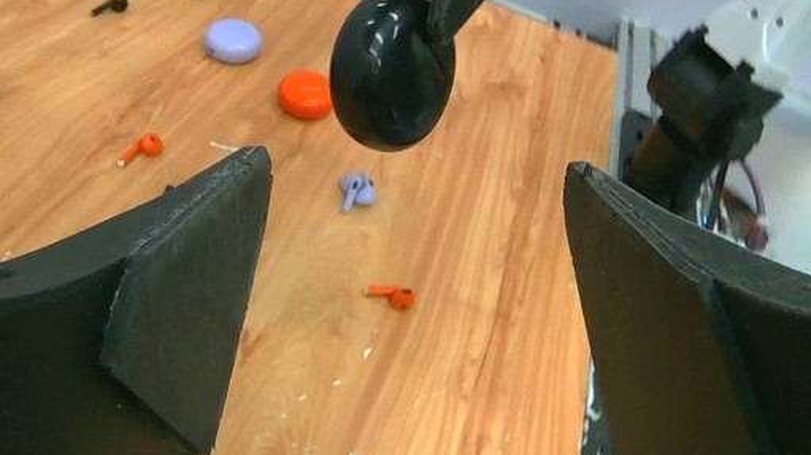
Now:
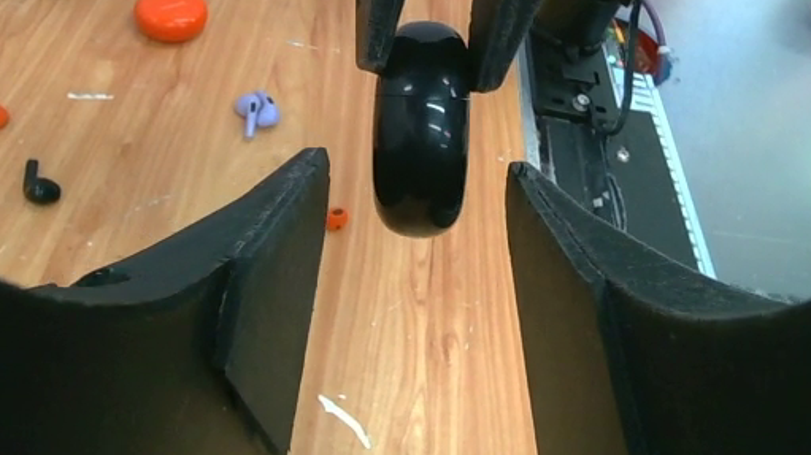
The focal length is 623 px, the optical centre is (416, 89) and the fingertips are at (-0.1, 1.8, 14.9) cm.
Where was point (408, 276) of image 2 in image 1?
[458, 370]
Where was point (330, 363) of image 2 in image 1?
[367, 431]
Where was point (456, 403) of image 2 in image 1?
out of view
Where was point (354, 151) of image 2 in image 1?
[435, 245]
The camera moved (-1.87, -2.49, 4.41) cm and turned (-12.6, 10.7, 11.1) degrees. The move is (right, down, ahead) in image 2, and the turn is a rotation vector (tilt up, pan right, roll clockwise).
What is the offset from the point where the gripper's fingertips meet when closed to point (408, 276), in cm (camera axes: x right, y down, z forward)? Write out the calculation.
In image 1: (458, 370)
Lens distortion: small
Corrected for the turn = (458, 370) rotated by (12.6, -10.7, -11.1) degrees = (380, 217)
Parallax in y = 217 - 276 = -59 px
Pixels from centre = 217 - 89 = 128 px
Depth = (focal length * move down - pixels from centre * move ahead) / parallax = (623 * (-2.49) - 128 * 4.41) / (-59) = (-1551.27 - 564.48) / (-59) = -2115.75 / (-59) = 35.9 cm
Right of the camera = (x - centre x) * depth / focal length = (408 - 416) * 35.9 / 623 = -0.5 cm
Down from the camera = (y - centre y) * depth / focal length = (276 - 89) * 35.9 / 623 = 10.8 cm
From the fingertips = (right, down, depth) - fingertips = (-0.5, 10.8, 35.9) - (-0.1, 1.8, 14.9) = (-0.4, 9.0, 21.0) cm
Is that point where the fingertips would close? no
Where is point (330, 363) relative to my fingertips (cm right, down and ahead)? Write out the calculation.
In image 1: (367, 431)
Lens distortion: small
Corrected for the turn = (367, 431) rotated by (12.6, -10.7, -11.1) degrees = (308, 289)
Parallax in y = 289 - 363 = -74 px
Pixels from centre = 289 - 89 = 200 px
Depth = (focal length * move down - pixels from centre * move ahead) / parallax = (623 * (-2.49) - 200 * 4.41) / (-74) = (-1551.27 - 882) / (-74) = -2433.27 / (-74) = 32.9 cm
Right of the camera ~ -4.5 cm
Down from the camera ~ 14.6 cm
From the fingertips = (right, down, depth) - fingertips = (-4.5, 14.6, 32.9) - (-0.1, 1.8, 14.9) = (-4.4, 12.8, 18.0) cm
Is that point where the fingertips would close? no
